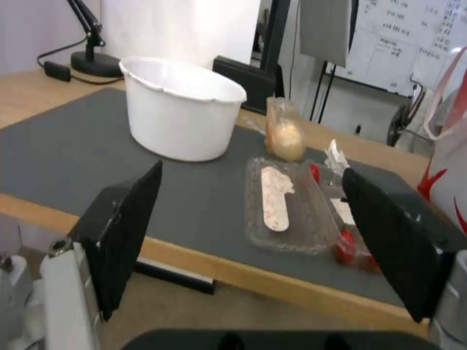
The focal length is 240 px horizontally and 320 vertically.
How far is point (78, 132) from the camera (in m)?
0.391
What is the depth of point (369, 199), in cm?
10.0
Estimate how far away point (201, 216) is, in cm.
30.9
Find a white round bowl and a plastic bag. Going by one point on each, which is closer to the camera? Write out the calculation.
White round bowl: pixel (184, 106), depth ≈ 35.0 cm
Plastic bag: pixel (284, 131), depth ≈ 49.4 cm
Compare the depths: 35.0 < 49.4
Answer: white round bowl
